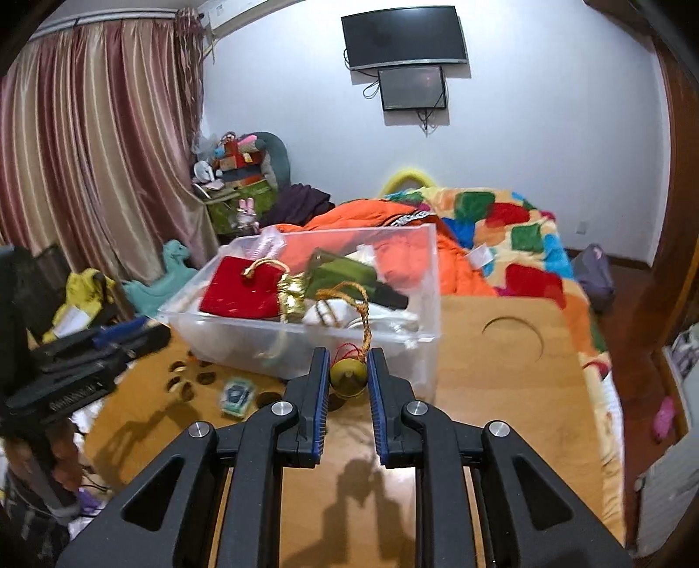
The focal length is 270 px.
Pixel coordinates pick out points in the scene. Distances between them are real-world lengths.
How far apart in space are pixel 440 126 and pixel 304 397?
70.33 inches

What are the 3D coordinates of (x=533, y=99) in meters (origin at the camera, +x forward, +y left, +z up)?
(1.026, -1.162, 1.172)

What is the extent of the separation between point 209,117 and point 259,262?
2387 millimetres

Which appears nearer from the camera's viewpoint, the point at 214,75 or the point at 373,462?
the point at 373,462

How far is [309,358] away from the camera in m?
0.202

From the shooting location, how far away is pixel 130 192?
1.295 metres

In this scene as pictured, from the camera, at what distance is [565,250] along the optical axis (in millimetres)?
1476

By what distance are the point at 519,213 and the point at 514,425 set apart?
74.2 cm

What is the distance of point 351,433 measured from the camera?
0.607ft

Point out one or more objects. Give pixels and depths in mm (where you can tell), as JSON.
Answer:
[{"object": "red pouch", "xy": [243, 294], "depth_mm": 228}, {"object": "wooden table", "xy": [503, 393], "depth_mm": 185}, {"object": "green bottle", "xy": [345, 278]}, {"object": "round olive-gold pendant", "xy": [348, 378], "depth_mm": 109}, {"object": "small green packet", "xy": [237, 393], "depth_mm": 213}]

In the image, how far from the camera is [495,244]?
0.659m

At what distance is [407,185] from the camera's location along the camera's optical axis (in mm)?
1676

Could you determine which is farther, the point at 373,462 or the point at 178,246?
the point at 178,246

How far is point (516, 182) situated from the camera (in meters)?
1.403

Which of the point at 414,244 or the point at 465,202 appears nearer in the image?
the point at 414,244

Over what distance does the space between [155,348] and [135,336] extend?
1.7 cm

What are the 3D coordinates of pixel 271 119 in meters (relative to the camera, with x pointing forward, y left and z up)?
(1.680, 0.550, 1.285)

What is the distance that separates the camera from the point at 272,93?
155.5 centimetres
